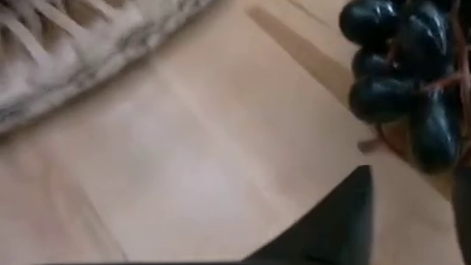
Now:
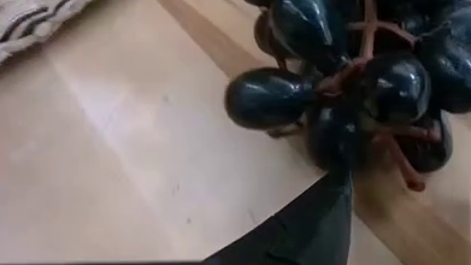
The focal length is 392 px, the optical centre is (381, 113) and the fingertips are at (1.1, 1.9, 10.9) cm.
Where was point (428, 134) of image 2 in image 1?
out of view
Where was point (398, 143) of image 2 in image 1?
out of view
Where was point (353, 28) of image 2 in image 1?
[455, 50]
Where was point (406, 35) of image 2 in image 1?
out of view
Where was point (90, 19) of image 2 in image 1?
[188, 32]
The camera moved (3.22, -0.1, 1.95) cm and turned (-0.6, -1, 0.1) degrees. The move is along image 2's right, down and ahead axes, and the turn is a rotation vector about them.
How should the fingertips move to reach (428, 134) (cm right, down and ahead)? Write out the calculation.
Match in image 1: out of view, so can't triangulate
Depth by eye ≈ 10.3 cm
Right of the camera = (x - centre x) × depth / focal length = (428 - 381) × 10.3 / 392 = 1.2 cm
Down from the camera = (y - centre y) × depth / focal length = (134 - 113) × 10.3 / 392 = 0.6 cm
From the fingertips = (right, down, depth) - fingertips = (1.2, 0.6, 10.3) - (1.1, 1.9, 10.9) = (0.1, -1.3, -0.6) cm
If I closed now, would that point be between the fingertips? maybe
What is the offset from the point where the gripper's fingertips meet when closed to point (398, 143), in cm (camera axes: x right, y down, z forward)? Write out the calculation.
Match in image 1: out of view, so can't triangulate
Depth by eye ≈ 10.6 cm
Right of the camera = (x - centre x) × depth / focal length = (398 - 381) × 10.6 / 392 = 0.5 cm
Down from the camera = (y - centre y) × depth / focal length = (143 - 113) × 10.6 / 392 = 0.8 cm
From the fingertips = (right, down, depth) - fingertips = (0.5, 0.8, 10.6) - (1.1, 1.9, 10.9) = (-0.6, -1.1, -0.3) cm
If I closed now, would that point be between the fingertips? maybe
